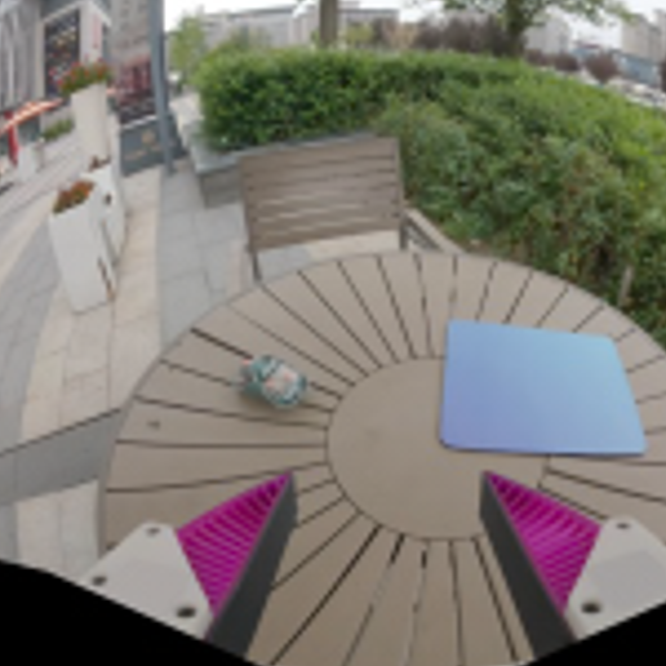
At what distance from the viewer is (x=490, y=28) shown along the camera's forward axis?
4.19 meters

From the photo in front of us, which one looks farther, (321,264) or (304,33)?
(304,33)

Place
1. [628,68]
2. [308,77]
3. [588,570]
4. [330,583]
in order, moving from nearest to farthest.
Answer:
[588,570], [330,583], [308,77], [628,68]

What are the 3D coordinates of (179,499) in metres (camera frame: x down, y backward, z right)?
(0.173, -0.362, -0.168)

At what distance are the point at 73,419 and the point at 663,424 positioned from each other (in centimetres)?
195.2

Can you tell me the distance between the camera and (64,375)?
1.63m

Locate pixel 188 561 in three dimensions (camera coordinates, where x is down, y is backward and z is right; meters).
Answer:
(0.061, -0.087, -0.042)

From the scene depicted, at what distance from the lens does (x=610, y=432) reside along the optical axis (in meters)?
0.36

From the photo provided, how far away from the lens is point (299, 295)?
62.1 cm

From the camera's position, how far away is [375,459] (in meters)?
0.39

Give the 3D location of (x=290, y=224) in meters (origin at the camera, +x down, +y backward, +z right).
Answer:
(-0.313, -1.094, -0.128)

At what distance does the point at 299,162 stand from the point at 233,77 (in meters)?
2.32

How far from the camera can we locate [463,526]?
31.8 cm

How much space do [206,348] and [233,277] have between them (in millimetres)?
443

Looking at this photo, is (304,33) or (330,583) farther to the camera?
(304,33)

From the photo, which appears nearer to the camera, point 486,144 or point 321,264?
point 321,264

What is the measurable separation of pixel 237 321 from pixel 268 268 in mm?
1635

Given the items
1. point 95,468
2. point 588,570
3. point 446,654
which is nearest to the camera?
point 588,570

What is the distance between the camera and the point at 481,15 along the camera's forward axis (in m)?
4.05

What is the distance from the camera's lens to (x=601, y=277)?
156.7 cm

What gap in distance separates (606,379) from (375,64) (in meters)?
3.56

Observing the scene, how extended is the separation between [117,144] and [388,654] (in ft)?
17.10

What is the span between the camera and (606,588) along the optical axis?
0.06m
